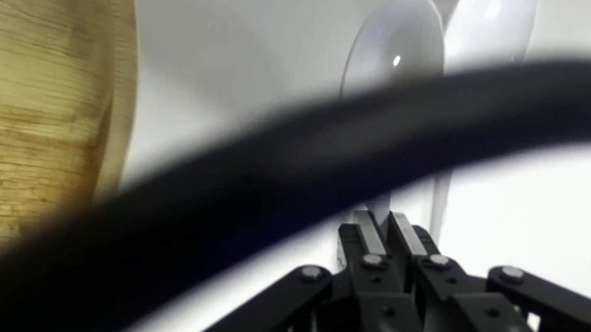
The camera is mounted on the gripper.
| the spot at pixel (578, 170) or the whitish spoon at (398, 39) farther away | spot at pixel (578, 170) |
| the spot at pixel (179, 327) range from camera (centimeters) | 19 |
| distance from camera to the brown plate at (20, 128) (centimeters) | 16 |
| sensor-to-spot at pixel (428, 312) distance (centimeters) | 12 |
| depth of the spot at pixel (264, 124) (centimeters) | 17 |
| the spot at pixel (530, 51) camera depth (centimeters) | 18 |
